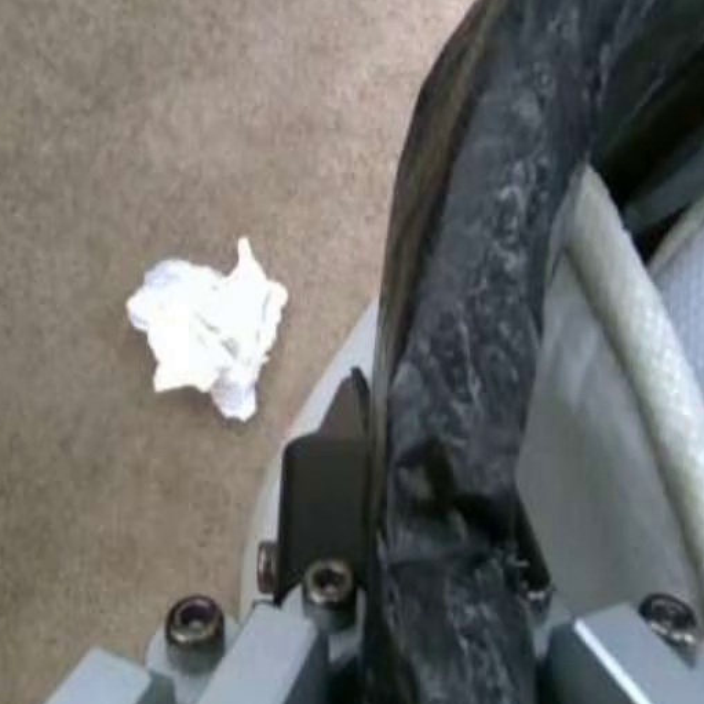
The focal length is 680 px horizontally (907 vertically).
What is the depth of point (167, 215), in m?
0.471
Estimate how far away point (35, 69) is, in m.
0.481
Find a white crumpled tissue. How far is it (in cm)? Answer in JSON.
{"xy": [208, 327], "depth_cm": 42.7}
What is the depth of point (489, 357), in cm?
8.3
